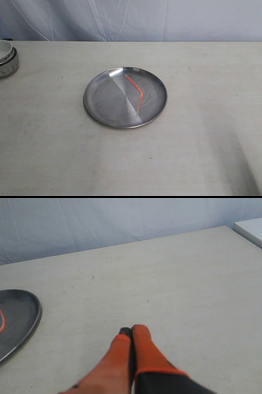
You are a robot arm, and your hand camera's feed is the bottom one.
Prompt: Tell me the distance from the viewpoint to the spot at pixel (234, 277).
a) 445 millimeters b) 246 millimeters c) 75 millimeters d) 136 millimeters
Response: a

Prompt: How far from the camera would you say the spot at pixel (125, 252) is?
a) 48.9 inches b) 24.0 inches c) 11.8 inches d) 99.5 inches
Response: b

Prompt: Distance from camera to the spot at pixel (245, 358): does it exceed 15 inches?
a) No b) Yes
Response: a

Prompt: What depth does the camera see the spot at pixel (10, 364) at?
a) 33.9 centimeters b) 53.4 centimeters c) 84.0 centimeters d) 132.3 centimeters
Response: a

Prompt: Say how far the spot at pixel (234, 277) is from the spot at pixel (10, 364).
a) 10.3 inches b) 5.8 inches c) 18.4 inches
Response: c

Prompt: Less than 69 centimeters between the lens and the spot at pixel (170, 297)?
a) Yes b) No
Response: a

